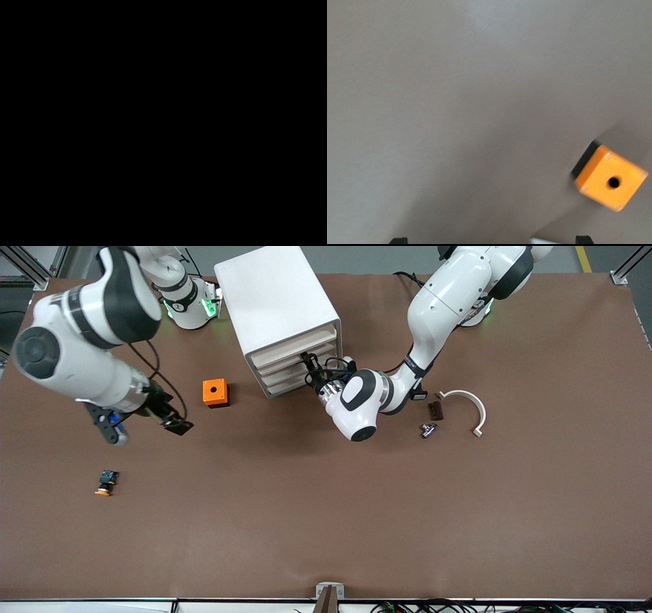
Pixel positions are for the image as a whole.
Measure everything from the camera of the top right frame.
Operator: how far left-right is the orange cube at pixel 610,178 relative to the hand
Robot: 6.7 inches to the right to line up with the orange cube at pixel 610,178.
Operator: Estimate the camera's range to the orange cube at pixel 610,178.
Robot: Looks like 17.4 inches.
